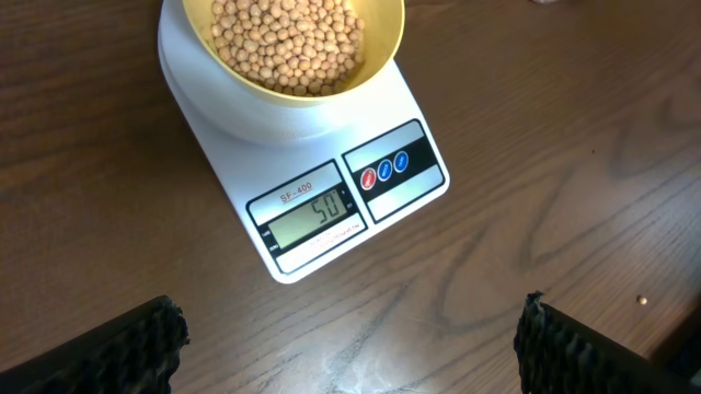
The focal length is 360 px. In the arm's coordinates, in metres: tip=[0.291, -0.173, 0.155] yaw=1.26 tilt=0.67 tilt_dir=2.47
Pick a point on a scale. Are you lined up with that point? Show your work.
Scale: pixel (328, 219)
Going straight down, the gripper lands at: (292, 283)
Offset right in the image ≈ 0.023 m
Offset up in the image ≈ 0.043 m
Image right, in the arm's axes = (cos(yaw), sin(yaw)) = (cos(1.26), sin(1.26)) = (0.306, 0.952)
Image up, in the arm's axes = (-sin(yaw), cos(yaw)) = (-0.952, 0.306)
Move = offset right × image right + offset up × image up = 0.023 × (0.306, 0.952) + 0.043 × (-0.952, 0.306) = (-0.034, 0.035) m
Goal = tip + move = (0.291, -0.173) + (-0.034, 0.035) = (0.257, -0.138) m
Distance to move = √((-0.034)² + 0.035²) = 0.049 m
Lined up (within 0.02 m)? 0.049 ≥ 0.02, so no
